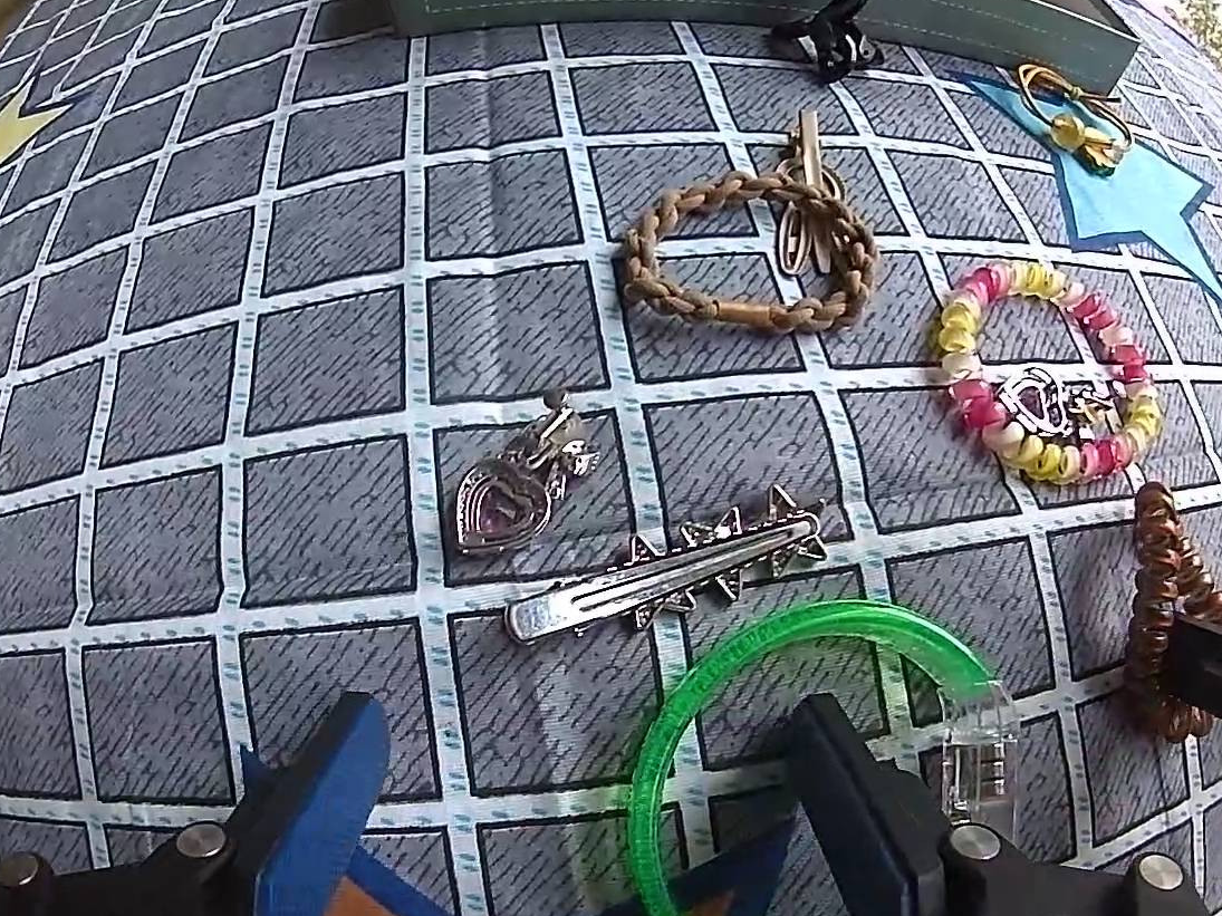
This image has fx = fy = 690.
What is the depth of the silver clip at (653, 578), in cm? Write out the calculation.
Physical size ≈ 6.3 cm
Endpoints: (507, 632), (818, 519)
Size in the image = √((818 - 507)² + (632 - 519)²) = 331 px
Distance from the camera = focal length · physical size / size in the image = 690 · 6.3 / 331 = 13.1 cm
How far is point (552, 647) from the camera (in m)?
0.125
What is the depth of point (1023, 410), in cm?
13.7
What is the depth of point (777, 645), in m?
0.119
